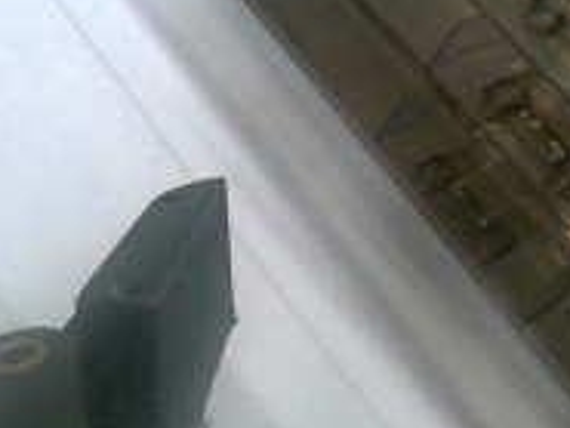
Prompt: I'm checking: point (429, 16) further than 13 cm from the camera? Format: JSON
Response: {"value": true}

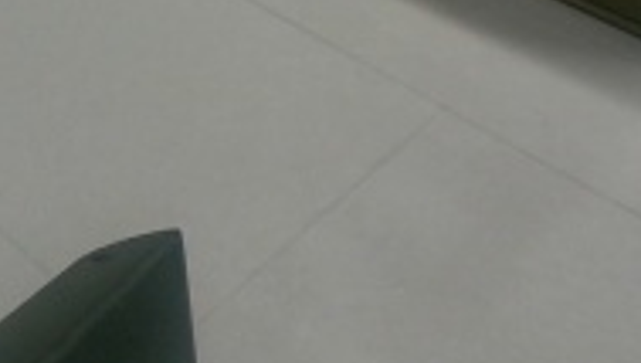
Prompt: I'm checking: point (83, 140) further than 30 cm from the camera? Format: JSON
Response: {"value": false}

